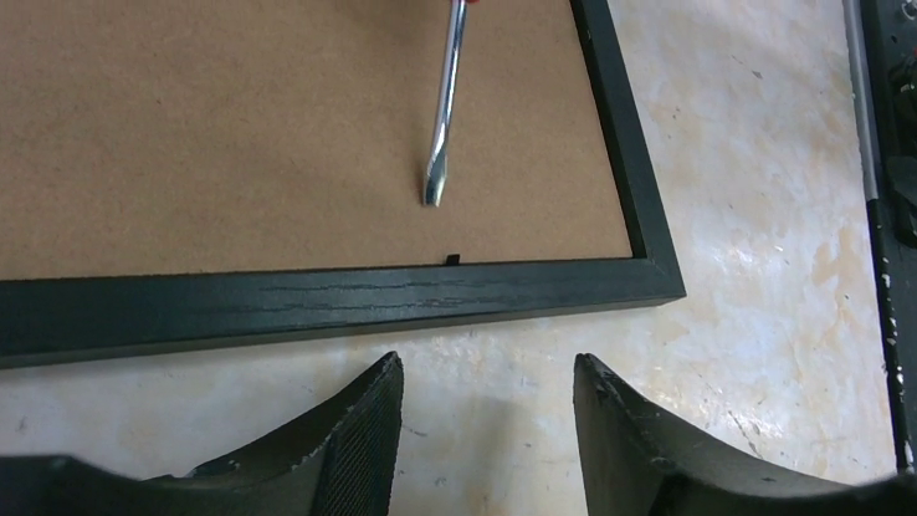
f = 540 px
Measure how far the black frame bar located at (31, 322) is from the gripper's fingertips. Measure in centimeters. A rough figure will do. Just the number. 10
